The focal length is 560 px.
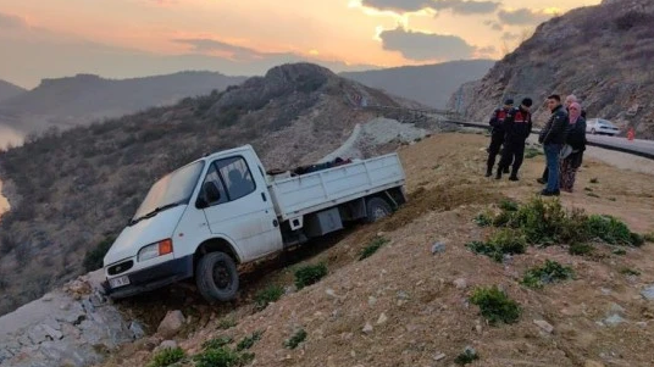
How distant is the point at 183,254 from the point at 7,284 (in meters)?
19.5

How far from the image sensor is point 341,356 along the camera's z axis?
507 centimetres

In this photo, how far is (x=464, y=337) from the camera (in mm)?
4841

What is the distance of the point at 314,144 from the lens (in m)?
38.4

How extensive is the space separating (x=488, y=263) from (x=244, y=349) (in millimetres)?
2955

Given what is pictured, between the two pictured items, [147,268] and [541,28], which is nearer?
[147,268]

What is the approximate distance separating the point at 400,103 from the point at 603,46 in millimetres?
31158

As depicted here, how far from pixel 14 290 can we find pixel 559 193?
2116 centimetres

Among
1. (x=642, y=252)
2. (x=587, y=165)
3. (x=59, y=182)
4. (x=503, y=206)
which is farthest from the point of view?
(x=59, y=182)

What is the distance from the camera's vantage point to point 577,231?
7.53m

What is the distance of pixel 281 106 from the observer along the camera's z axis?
165 ft

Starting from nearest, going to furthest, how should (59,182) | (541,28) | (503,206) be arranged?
(503,206), (59,182), (541,28)

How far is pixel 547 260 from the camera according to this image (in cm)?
672

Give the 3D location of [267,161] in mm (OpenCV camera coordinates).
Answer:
(-3952, -1455, 37175)

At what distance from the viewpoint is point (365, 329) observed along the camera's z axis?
17.9 feet

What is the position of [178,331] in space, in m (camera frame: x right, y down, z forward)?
(-2.21, 2.20, 8.23)

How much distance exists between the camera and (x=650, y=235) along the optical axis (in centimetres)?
801

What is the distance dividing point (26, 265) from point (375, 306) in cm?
2540

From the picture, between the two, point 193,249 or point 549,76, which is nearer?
point 193,249

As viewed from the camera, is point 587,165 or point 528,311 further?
point 587,165

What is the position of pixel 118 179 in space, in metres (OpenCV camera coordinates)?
(-14.97, -0.26, 39.85)

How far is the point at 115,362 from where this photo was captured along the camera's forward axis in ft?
24.0

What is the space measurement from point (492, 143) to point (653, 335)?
338 inches
